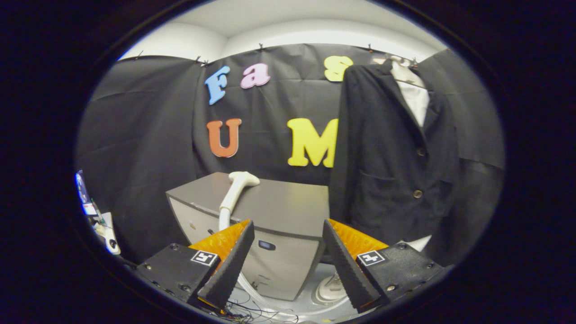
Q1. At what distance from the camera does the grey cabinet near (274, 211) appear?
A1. Roughly 35 cm from the viewpoint.

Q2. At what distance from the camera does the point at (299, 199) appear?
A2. Roughly 42 cm from the viewpoint.

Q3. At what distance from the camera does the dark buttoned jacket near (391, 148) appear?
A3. Roughly 29 cm from the viewpoint.

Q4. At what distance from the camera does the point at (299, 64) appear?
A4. Roughly 67 cm from the viewpoint.

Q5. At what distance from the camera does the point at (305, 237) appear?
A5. Roughly 26 cm from the viewpoint.

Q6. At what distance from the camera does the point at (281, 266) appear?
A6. Roughly 30 cm from the viewpoint.

